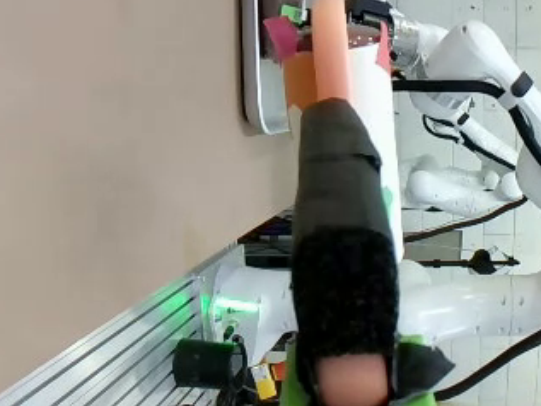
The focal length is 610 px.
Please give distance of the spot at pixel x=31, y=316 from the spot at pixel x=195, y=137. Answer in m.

0.336 meters

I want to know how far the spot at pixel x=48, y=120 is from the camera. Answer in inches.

17.0 inches

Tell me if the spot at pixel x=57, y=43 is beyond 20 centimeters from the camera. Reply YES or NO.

YES

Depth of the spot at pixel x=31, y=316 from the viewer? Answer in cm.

41.5 centimeters

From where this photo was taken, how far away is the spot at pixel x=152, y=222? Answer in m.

0.601 meters

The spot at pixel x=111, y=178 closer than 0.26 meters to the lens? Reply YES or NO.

NO

